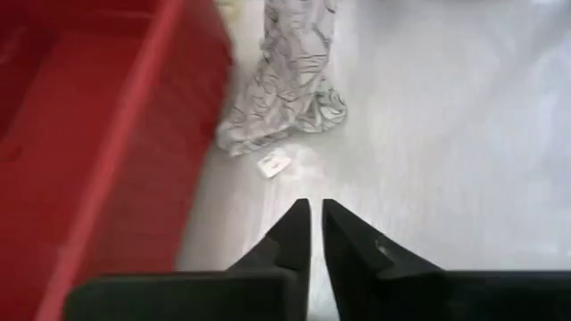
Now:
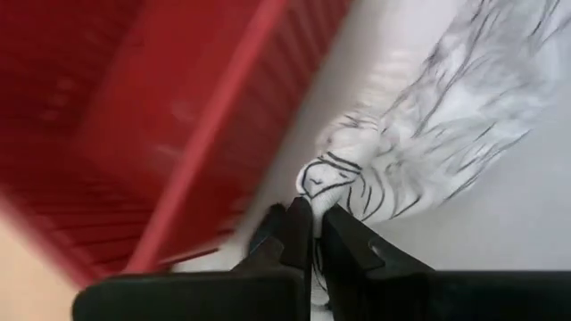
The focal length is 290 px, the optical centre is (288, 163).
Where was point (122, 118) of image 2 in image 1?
[3, 234]
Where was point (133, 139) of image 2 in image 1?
[19, 255]
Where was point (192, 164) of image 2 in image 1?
[71, 271]
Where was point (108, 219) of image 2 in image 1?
out of view
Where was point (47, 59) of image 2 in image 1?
out of view
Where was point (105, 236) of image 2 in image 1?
out of view
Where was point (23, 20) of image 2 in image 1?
out of view
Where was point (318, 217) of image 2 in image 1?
on the gripper
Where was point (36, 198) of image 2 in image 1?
out of view
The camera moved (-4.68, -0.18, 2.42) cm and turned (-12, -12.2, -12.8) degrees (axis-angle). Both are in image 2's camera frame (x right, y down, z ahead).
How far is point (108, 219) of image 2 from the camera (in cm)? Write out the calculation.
Match in image 1: out of view, so can't triangulate
Depth ≈ 35.2 cm
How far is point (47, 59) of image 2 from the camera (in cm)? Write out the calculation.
Match in image 1: out of view, so can't triangulate
Depth ≈ 46.0 cm
